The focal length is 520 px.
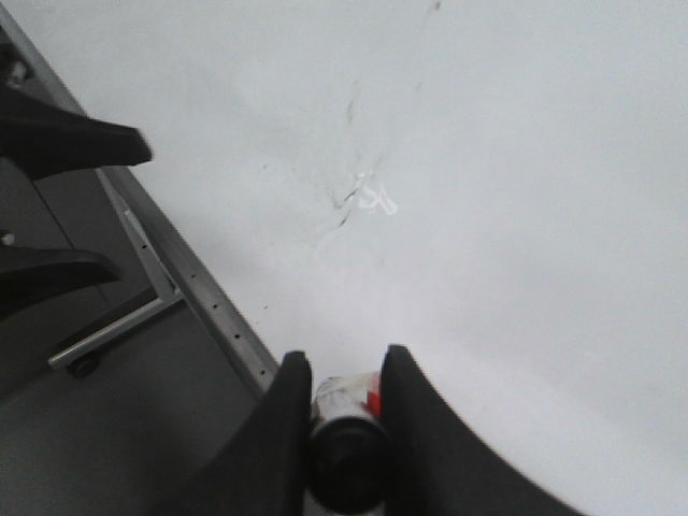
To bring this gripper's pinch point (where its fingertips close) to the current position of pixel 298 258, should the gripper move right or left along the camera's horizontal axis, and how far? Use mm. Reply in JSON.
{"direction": "left", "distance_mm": 31}

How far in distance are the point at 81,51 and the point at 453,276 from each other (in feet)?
1.475

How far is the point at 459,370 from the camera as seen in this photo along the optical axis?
24.9 centimetres

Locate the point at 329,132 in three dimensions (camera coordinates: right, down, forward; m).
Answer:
(-0.011, -0.069, 0.316)

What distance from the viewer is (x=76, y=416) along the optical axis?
117.4cm

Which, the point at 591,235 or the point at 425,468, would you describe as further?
the point at 591,235

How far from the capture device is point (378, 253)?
28.4 centimetres

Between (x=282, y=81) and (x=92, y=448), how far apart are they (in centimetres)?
106.5

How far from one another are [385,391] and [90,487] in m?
1.197

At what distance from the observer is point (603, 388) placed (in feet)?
0.701

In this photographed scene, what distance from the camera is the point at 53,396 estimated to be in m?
1.210

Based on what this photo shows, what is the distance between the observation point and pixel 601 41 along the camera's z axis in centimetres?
23.3

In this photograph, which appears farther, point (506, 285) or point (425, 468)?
point (506, 285)

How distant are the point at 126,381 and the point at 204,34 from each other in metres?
1.005

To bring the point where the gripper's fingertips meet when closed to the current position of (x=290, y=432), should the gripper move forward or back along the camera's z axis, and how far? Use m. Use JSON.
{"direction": "back", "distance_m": 0.039}

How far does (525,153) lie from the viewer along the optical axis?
24.5 centimetres

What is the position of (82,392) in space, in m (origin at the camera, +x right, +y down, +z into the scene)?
(-0.603, 0.331, 1.204)

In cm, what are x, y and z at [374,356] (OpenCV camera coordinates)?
(1.4, 5.8, 27.7)

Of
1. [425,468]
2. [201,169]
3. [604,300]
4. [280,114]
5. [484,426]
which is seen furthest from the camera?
[201,169]

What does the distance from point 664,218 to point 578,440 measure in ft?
0.313

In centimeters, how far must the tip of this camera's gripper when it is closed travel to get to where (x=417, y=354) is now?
15.1

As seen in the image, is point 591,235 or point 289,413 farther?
point 591,235

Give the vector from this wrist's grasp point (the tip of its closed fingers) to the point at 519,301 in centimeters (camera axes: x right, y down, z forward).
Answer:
(7.6, -0.7, 12.0)

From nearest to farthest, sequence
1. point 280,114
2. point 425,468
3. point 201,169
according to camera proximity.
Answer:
point 425,468
point 280,114
point 201,169

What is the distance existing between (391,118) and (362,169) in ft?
0.105

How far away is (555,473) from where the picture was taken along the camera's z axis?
0.721 feet

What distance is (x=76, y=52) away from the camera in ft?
1.700
